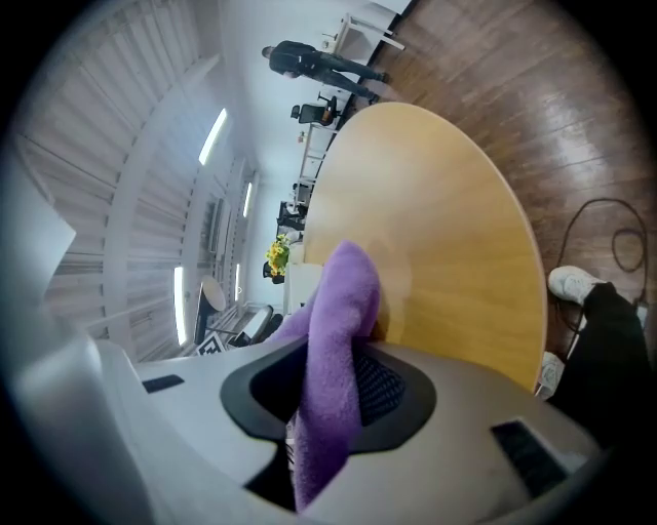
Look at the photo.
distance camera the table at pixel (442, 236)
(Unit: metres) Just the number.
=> 0.091
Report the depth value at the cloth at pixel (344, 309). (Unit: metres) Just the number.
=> 0.096
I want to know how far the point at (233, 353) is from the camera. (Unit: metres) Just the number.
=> 0.064
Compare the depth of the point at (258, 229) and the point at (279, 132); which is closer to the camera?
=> point at (279, 132)
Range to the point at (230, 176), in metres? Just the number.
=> 3.816
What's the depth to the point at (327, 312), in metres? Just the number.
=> 0.095
